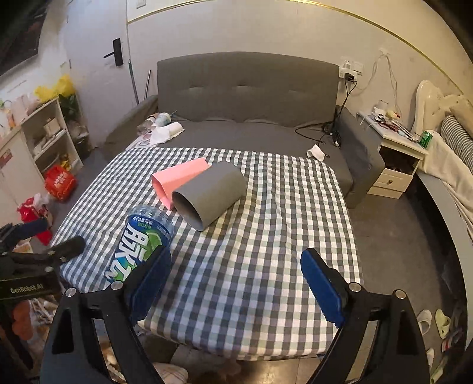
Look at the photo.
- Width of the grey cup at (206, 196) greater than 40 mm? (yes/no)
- Yes.
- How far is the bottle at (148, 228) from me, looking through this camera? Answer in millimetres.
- I'd say 199 mm.
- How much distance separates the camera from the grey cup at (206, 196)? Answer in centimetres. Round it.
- Its depth is about 24 cm.
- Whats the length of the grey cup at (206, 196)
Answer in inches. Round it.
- About 5 in, I think.
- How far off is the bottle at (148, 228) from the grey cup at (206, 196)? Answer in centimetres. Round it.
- My estimate is 9 cm.
